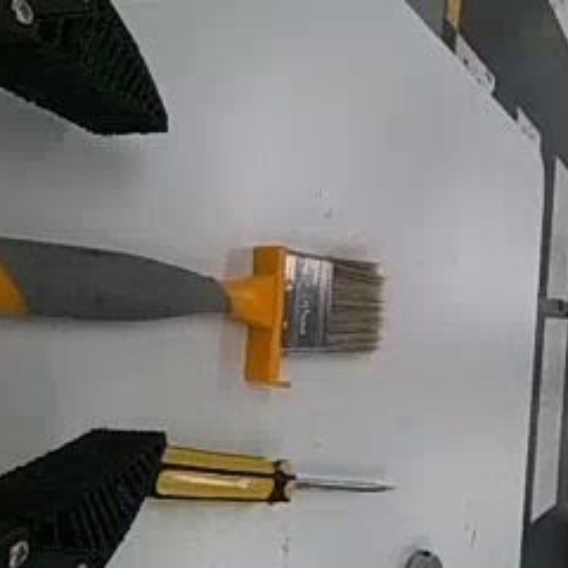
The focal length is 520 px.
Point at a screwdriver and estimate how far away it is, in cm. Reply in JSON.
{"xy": [202, 476], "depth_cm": 19.6}
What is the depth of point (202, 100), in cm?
21.2
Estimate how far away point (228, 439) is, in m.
0.229
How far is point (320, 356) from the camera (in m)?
0.278
